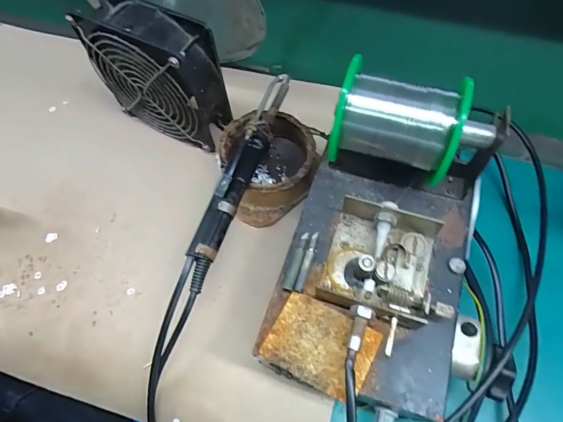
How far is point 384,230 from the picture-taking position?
24.0 centimetres

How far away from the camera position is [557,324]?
0.979ft

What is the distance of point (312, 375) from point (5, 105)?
45.0cm

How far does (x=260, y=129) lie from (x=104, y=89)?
0.224m

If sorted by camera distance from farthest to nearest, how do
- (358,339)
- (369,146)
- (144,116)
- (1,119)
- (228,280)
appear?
(1,119)
(144,116)
(228,280)
(369,146)
(358,339)

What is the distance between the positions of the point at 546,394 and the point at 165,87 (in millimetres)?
379

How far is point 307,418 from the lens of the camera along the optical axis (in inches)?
10.38

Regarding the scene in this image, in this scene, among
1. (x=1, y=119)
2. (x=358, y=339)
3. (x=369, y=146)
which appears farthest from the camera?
(x=1, y=119)

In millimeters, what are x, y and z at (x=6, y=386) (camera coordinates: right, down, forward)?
(-312, 200, 428)

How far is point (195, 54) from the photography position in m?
0.308

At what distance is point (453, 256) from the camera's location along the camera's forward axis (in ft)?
0.799

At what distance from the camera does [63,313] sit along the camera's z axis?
0.309 meters

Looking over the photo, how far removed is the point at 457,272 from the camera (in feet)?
0.782

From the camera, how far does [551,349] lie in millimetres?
292

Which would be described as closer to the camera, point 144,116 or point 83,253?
point 83,253

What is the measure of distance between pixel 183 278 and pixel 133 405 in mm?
110

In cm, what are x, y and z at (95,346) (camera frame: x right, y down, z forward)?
(-14.7, 10.7, 29.7)

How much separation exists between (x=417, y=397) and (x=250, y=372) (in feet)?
0.396

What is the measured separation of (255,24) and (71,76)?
240mm

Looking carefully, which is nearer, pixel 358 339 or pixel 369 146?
pixel 358 339

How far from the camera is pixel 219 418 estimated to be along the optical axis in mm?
269

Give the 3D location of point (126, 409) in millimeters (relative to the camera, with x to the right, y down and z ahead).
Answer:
(-119, 153, 289)
